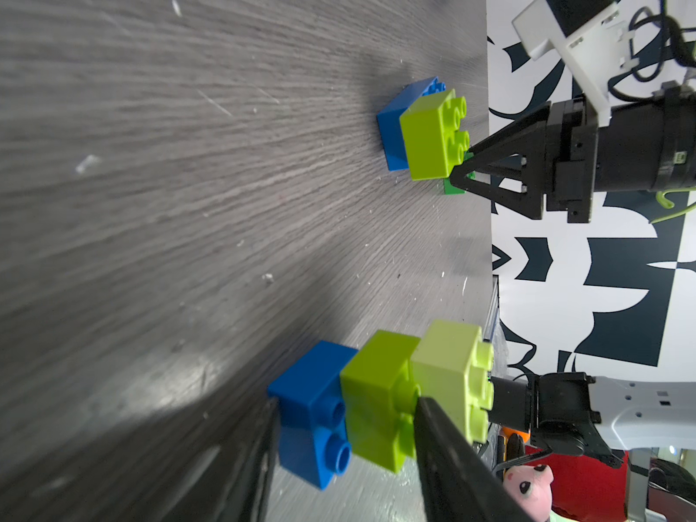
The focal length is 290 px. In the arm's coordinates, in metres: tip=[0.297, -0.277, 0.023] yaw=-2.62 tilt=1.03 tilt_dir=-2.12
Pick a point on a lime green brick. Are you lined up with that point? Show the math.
Lime green brick: pixel (369, 394)
Spot straight below the gripper: (336, 417)
Error right in the image ≈ -0.002 m
Error up in the image ≈ 0.012 m
Image right, in the arm's axes = (cos(yaw), sin(yaw)) = (cos(-2.62), sin(-2.62)) = (-0.867, -0.498)
Image up, in the arm's axes = (-sin(yaw), cos(yaw)) = (0.498, -0.867)
Move = error right × image right + error up × image up = -0.002 × (-0.867, -0.498) + 0.012 × (0.498, -0.867) = (0.008, -0.009) m
Target = tip + move = (0.297, -0.277) + (0.008, -0.009) = (0.305, -0.286) m
Distance to move = √(0.008² + (-0.009)²) = 0.012 m
Lined up (within 0.02 m)? 0.012 < 0.02, so yes
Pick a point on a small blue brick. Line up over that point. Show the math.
Small blue brick: pixel (311, 420)
Spot straight below the gripper: (336, 417)
Error right in the image ≈ -0.016 m
Error up in the image ≈ 0.007 m
Image right, in the arm's axes = (cos(yaw), sin(yaw)) = (cos(-2.62), sin(-2.62)) = (-0.867, -0.498)
Image up, in the arm's axes = (-sin(yaw), cos(yaw)) = (0.498, -0.867)
Move = error right × image right + error up × image up = -0.016 × (-0.867, -0.498) + 0.007 × (0.498, -0.867) = (0.017, 0.002) m
Target = tip + move = (0.297, -0.277) + (0.017, 0.002) = (0.314, -0.275) m
Distance to move = √(0.017² + 0.002²) = 0.017 m
Lined up already (within 0.02 m)? 0.017 < 0.02, so yes
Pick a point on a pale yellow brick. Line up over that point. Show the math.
Pale yellow brick: pixel (451, 375)
Spot straight below the gripper: (336, 417)
Error right in the image ≈ 0.013 m
Error up in the image ≈ 0.015 m
Image right, in the arm's axes = (cos(yaw), sin(yaw)) = (cos(-2.62), sin(-2.62)) = (-0.867, -0.498)
Image up, in the arm's axes = (-sin(yaw), cos(yaw)) = (0.498, -0.867)
Move = error right × image right + error up × image up = 0.013 × (-0.867, -0.498) + 0.015 × (0.498, -0.867) = (-0.004, -0.019) m
Target = tip + move = (0.297, -0.277) + (-0.004, -0.019) = (0.293, -0.296) m
Distance to move = √((-0.004)² + (-0.019)²) = 0.019 m
Lined up already (within 0.02 m)? 0.019 < 0.02, so yes
